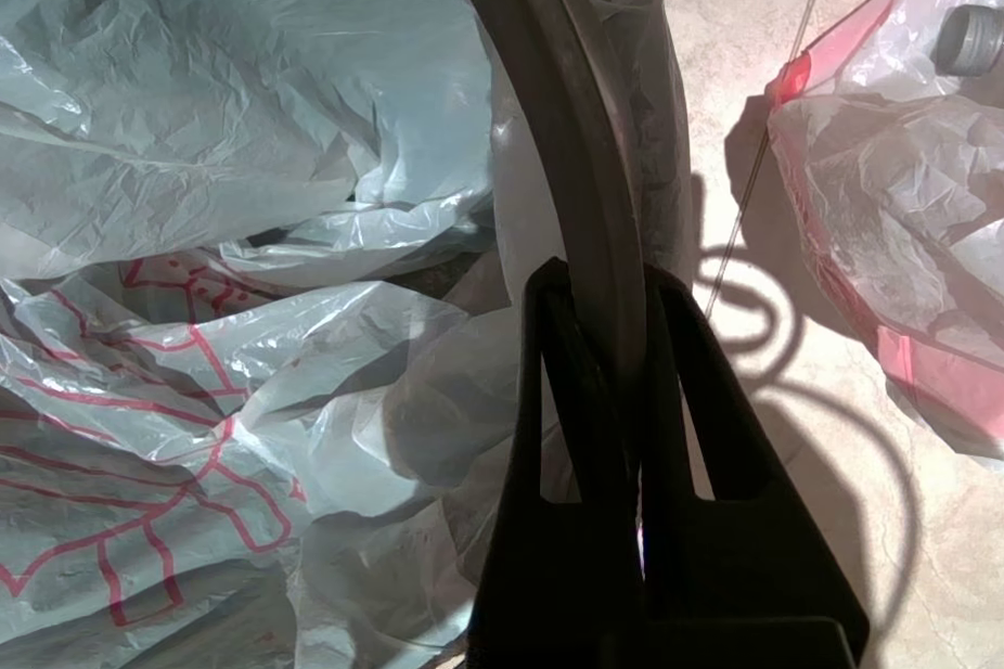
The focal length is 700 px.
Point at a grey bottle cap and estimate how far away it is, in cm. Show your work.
Location: (969, 39)
Opposite edges: (959, 77), (983, 6)
Size in the image = √((983 − 959)² + (77 − 6)²) = 75 px
Physical size ≈ 3.0 cm
Depth = focal length × physical size ÷ size in the image = 700 × 3.0 ÷ 75 = 28.0 cm
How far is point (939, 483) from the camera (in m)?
0.402
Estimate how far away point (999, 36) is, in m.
0.285
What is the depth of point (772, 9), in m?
0.332
